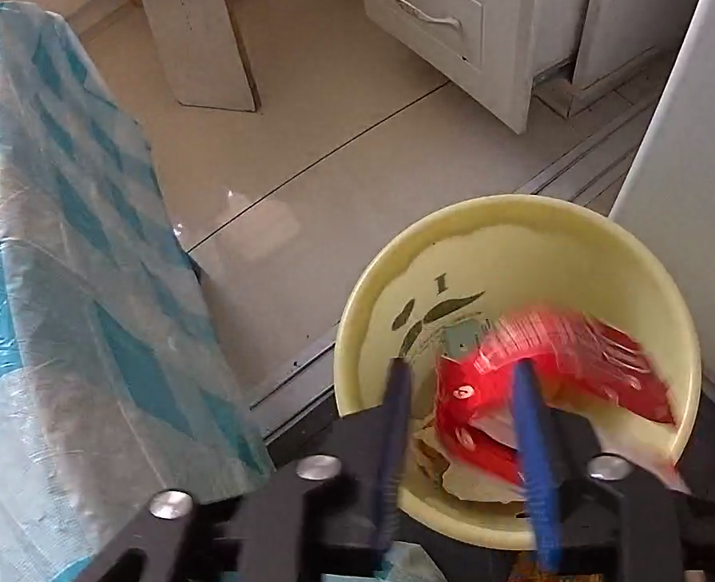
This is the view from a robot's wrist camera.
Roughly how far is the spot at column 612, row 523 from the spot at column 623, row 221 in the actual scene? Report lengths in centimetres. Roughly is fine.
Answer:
36
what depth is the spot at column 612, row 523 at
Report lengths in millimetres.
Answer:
64
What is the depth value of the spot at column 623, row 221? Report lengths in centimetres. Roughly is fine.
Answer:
36
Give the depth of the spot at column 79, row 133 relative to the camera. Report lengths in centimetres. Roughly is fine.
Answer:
36
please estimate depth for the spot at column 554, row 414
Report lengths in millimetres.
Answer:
94
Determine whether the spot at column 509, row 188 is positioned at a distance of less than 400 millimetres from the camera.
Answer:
no
